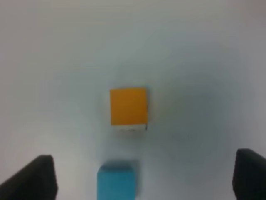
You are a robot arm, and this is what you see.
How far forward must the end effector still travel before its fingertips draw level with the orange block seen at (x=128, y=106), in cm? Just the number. 15.2
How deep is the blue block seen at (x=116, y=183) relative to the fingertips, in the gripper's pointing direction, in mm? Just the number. 115
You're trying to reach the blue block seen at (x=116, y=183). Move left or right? left
